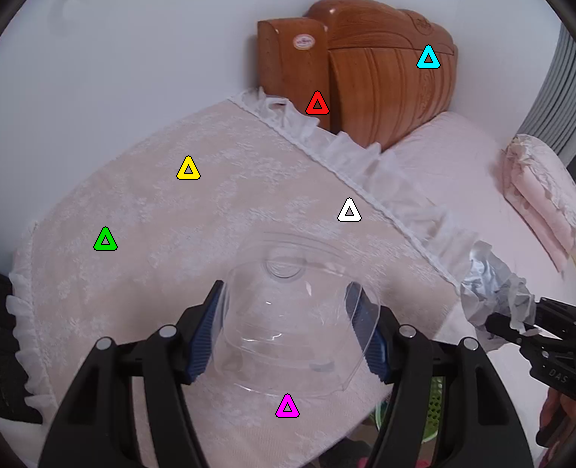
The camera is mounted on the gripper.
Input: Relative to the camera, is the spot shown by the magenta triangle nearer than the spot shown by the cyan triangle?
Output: Yes
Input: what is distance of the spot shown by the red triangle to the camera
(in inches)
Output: Approximately 18.8 in
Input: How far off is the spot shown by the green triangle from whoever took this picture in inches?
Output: Approximately 10.7 in
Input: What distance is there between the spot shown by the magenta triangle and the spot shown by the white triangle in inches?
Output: Approximately 9.8 in
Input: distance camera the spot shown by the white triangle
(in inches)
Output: Approximately 11.9 in
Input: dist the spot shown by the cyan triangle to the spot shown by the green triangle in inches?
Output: Approximately 48.4 in
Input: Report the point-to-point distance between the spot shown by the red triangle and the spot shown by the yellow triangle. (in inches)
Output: Approximately 13.2 in
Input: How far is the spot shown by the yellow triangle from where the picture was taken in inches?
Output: Approximately 13.5 in
